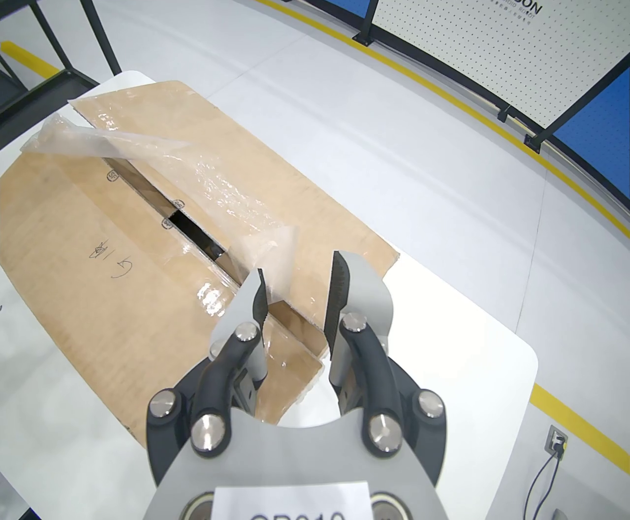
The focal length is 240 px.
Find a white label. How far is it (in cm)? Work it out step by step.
Pixel: (346, 501)
Edge pixels: (213, 501), (369, 501)
Size in the image = 369 - 213 = 156 px
Real size ≈ 3.4 cm
Depth = focal length × real size / size in the image = 240 × 3.4 / 156 = 5.2 cm
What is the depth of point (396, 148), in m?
1.356
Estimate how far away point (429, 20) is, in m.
1.422
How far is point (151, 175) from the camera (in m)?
0.200
